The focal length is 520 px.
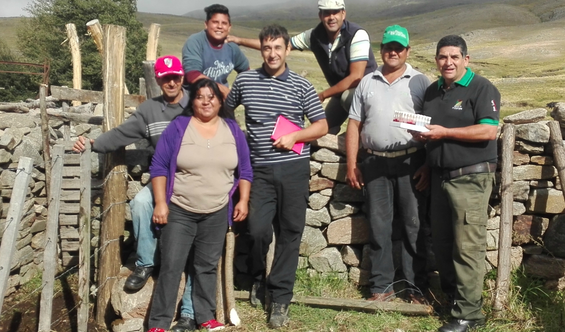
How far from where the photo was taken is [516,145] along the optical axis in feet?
19.3

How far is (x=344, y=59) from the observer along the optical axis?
18.7 ft

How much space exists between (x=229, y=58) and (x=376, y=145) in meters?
1.98

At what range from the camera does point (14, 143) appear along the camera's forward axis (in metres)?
7.55

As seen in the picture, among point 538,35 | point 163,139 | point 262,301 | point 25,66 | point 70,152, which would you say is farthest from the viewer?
point 538,35

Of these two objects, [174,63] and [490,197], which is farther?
[490,197]

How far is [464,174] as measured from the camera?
4735mm

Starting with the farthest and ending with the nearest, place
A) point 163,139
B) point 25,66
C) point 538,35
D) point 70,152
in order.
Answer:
point 538,35, point 25,66, point 70,152, point 163,139

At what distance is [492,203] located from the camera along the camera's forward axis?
6.00 meters

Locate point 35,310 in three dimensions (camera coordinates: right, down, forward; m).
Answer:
(-3.09, 1.81, 6.68)

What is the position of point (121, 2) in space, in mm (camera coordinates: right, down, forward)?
(-12444, -12720, 40721)

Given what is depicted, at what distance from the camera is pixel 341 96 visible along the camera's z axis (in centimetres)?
604

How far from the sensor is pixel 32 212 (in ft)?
25.1

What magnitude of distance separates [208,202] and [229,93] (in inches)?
44.6

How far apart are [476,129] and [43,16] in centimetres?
4013

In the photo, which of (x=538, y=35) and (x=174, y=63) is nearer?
(x=174, y=63)

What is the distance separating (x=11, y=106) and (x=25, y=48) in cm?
3205

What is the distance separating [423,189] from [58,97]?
20.8ft

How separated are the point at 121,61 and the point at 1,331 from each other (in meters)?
3.45

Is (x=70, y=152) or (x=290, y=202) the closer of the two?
(x=290, y=202)

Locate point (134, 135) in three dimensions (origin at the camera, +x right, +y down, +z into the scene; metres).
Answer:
(-1.47, -0.31, 5.26)

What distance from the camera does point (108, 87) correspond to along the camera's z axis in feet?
18.1

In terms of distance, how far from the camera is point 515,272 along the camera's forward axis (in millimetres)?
5900
